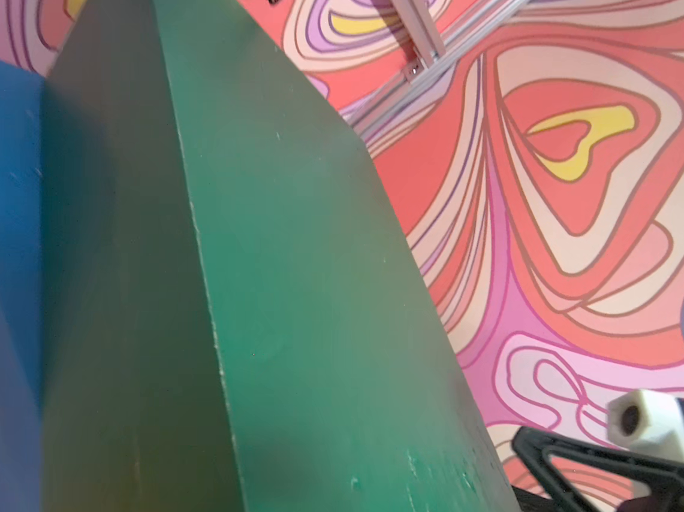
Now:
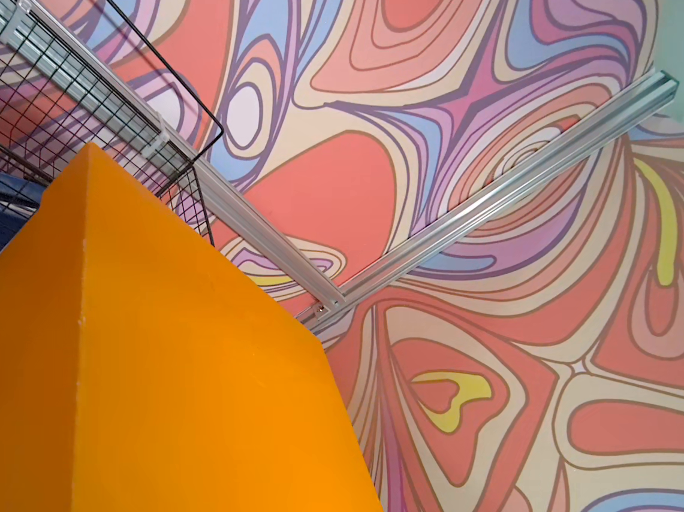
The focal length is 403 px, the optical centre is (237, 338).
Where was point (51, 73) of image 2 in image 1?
out of view
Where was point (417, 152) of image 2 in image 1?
out of view
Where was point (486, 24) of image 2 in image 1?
out of view
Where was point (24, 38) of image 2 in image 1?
out of view
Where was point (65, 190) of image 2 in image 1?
out of view
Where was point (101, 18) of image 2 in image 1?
out of view
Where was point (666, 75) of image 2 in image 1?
out of view
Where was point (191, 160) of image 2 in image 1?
out of view
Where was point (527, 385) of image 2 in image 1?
out of view
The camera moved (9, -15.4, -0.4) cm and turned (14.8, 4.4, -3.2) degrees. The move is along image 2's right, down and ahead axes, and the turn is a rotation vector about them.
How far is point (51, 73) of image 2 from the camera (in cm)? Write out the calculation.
Same point in image 1: out of view, so can't triangulate
Estimated depth ~ 30.8 cm
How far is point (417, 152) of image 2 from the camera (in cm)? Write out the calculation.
Same point in image 1: out of view, so can't triangulate
Estimated depth ~ 53.9 cm
